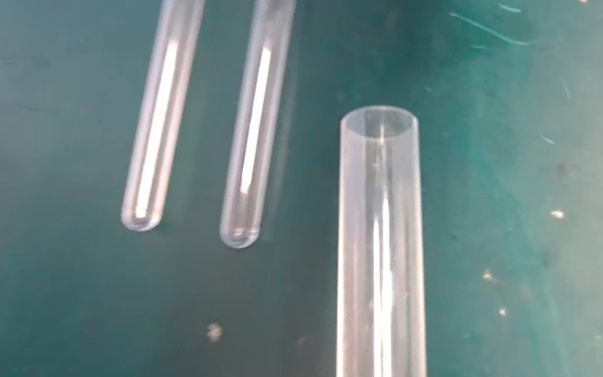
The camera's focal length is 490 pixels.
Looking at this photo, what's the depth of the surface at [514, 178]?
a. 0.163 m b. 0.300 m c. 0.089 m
a.
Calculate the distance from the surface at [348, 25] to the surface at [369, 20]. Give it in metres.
0.009 m
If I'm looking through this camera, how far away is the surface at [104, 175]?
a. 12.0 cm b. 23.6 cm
b.
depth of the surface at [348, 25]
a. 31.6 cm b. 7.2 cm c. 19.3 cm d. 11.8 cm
c.
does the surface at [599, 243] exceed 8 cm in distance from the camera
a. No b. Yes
b.
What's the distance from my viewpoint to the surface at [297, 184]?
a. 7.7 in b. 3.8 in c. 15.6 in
a.
